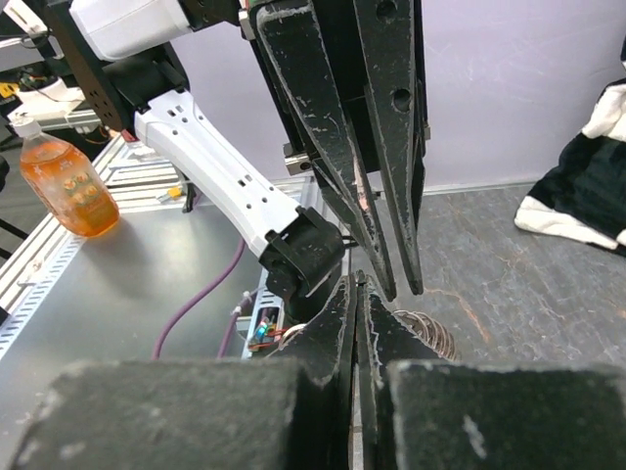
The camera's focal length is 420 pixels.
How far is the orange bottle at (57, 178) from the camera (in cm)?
64.0
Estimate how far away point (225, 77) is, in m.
0.668
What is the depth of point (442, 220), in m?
0.658
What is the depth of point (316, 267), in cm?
44.8
